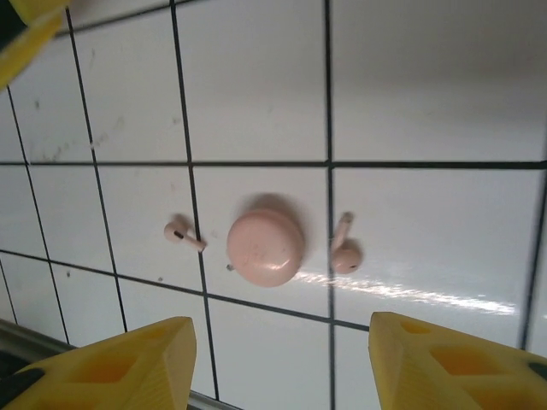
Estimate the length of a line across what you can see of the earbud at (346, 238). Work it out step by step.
Physical span ~ 3.7 cm
Edge pixels: (346, 213), (346, 273)
Span in pixels = 273 - 213 = 60 px
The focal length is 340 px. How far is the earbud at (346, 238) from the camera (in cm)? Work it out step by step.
Distance = focal length * physical span / span in pixels = 340 * 3.7 / 60 = 21.0 cm
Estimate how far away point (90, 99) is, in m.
0.262
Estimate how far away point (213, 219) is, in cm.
23.7
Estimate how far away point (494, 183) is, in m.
0.158
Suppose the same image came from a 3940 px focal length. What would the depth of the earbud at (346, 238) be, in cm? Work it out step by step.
Distance = focal length * physical span / span in pixels = 3940 * 3.7 / 60 = 243.0 cm
